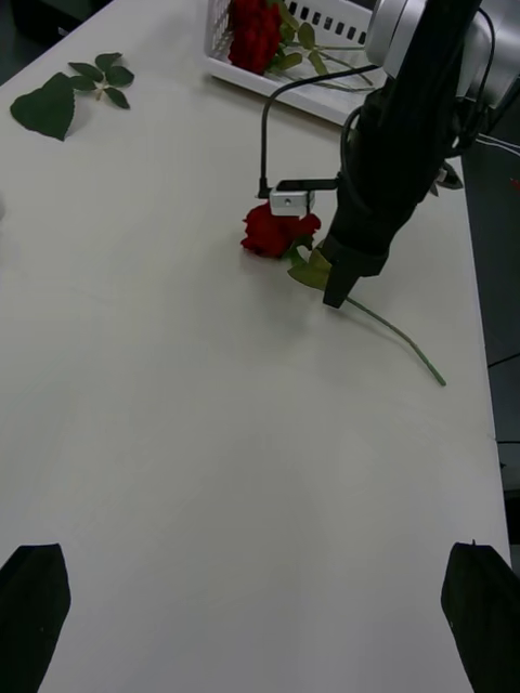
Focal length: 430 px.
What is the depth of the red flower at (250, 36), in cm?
72.0
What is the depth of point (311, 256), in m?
0.520
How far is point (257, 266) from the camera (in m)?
0.515
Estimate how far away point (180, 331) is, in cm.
43.7
